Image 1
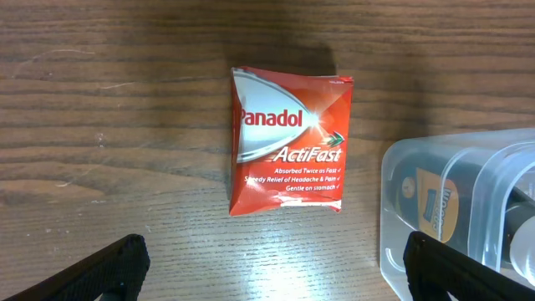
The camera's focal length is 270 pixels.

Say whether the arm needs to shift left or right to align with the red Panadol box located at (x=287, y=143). Right
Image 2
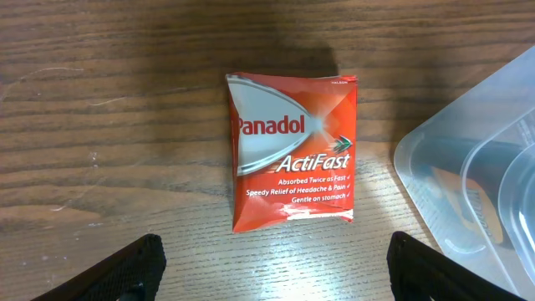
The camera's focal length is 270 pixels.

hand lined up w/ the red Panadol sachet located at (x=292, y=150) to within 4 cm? Yes
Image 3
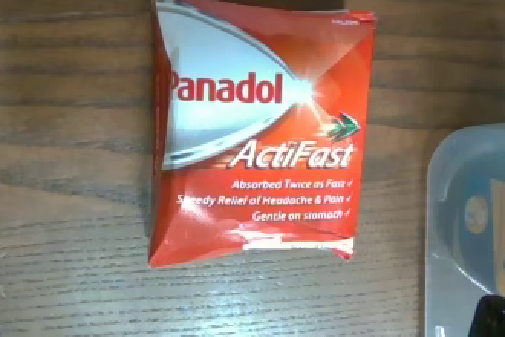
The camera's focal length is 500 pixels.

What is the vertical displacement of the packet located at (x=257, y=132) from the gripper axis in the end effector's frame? Up 1.0 cm
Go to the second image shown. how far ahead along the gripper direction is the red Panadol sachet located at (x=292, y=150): 5.4 cm
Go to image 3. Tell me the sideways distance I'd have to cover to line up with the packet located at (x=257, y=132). Right 1.2 cm
